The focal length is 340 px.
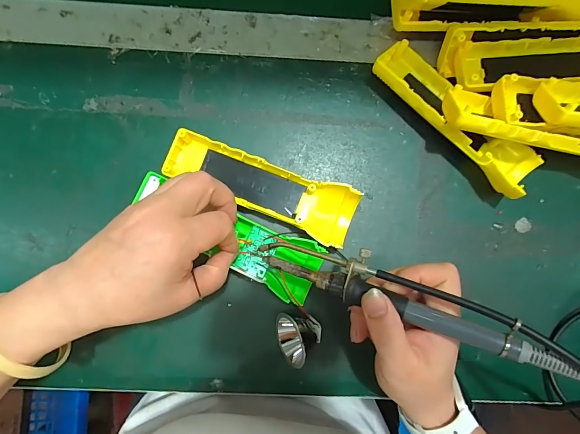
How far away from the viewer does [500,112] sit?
0.918ft

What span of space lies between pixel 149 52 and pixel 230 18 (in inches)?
3.13

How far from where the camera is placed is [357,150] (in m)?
0.312

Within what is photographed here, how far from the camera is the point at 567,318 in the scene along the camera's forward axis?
0.300m

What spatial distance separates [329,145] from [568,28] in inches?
8.49

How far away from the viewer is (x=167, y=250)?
202 mm

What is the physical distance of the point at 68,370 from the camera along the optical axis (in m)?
0.289

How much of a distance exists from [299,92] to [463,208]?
0.182m

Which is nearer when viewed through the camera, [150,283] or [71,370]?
[150,283]

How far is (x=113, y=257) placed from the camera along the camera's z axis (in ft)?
0.659

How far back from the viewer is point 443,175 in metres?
0.311

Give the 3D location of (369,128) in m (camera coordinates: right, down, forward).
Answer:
(0.072, -0.079, 0.315)

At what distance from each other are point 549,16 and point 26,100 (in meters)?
0.455

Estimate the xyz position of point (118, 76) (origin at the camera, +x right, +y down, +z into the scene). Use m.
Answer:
(-0.153, -0.125, 0.315)

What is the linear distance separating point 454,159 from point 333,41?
0.154m

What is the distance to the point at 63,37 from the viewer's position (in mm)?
314

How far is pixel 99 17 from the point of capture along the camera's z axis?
0.316 meters

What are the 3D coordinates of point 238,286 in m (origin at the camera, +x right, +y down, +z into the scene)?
(-0.045, 0.062, 0.300)

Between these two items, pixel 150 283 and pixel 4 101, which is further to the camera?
pixel 4 101

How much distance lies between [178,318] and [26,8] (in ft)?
0.999
